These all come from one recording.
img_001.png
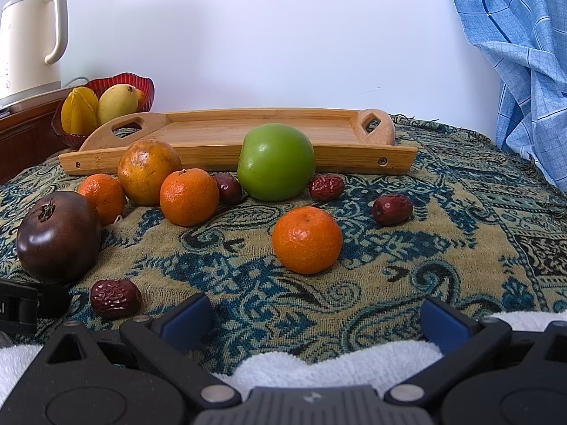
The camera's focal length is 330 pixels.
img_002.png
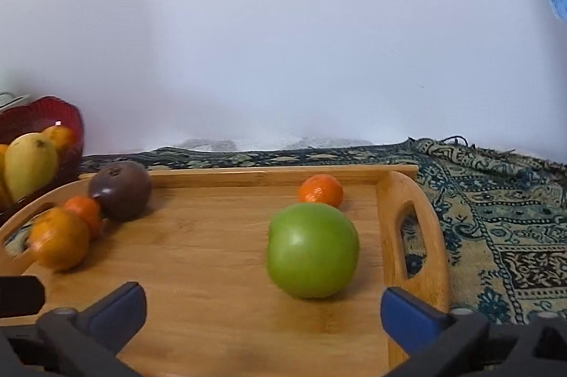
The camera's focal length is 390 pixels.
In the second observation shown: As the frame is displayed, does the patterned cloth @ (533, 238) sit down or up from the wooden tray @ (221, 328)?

Up.

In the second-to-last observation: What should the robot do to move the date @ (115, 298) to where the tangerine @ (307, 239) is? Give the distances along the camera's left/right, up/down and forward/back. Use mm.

93 mm to the right, 28 mm up, 28 mm forward.

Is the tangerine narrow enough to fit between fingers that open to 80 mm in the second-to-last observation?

Yes.

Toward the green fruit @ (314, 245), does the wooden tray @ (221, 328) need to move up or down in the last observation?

Up.

